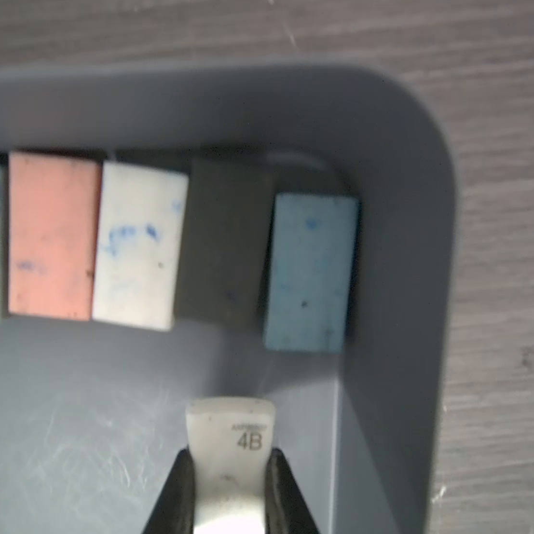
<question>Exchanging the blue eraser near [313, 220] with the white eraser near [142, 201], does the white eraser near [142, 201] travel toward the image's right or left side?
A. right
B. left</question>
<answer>A. right</answer>
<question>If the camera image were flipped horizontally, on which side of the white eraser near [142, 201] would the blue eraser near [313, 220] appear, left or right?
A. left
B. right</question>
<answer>A. left</answer>
